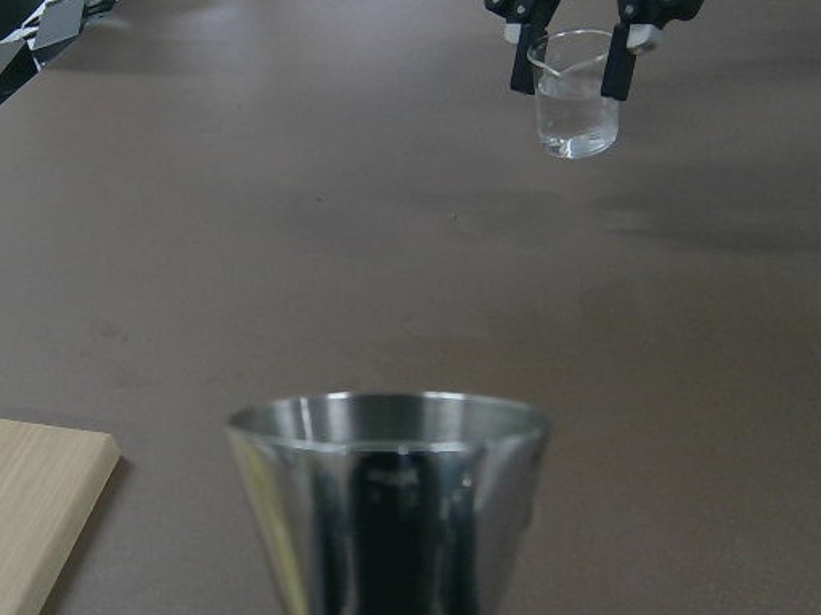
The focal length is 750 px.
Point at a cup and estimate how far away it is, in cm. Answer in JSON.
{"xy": [391, 498], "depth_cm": 9.7}
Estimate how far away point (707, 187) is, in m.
0.478
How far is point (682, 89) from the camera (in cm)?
57.7
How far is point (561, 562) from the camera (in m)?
0.300
